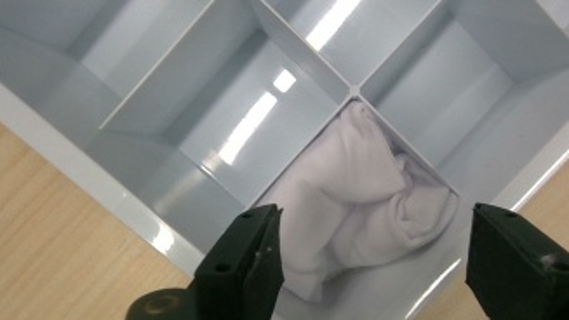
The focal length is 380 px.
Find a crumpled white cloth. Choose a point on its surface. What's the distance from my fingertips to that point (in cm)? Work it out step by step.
Where the fingertips would meet: at (373, 230), depth ≈ 11.2 cm
Crumpled white cloth: at (362, 209), depth ≈ 15.4 cm
Forward = object depth − fingertip depth = 15.4 − 11.2 = 4.2 cm
Right of the fingertips ≈ 0.0 cm
Down from the fingertips ≈ -0.6 cm
Total distance = √(forward² + right² + down²) = √(4.2² + 0.0² + (-0.6)²) = 4.2 cm
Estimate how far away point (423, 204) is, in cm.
14.5
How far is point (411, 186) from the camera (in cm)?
14.9
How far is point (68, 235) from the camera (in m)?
0.19
